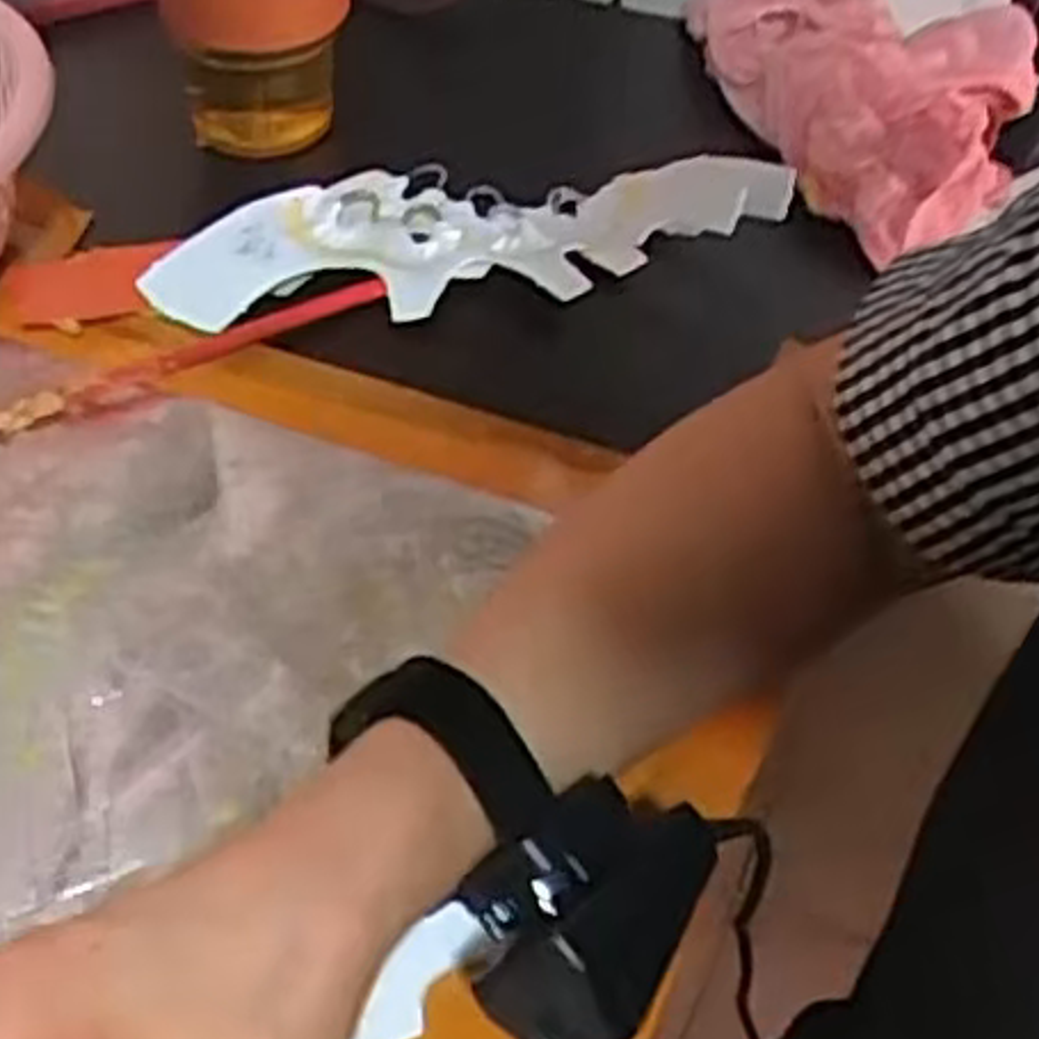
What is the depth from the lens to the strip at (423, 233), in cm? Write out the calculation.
Opposite edges: (155, 262), (785, 216)
Real size across the view ≈ 26.1 cm
Size in the image = √((785 − 155)² + (262 − 216)²) = 632 px
Focal length ≈ 1390 px
Depth = focal length × real size / size in the image = 1390 × 26.1 / 632 = 57.4 cm
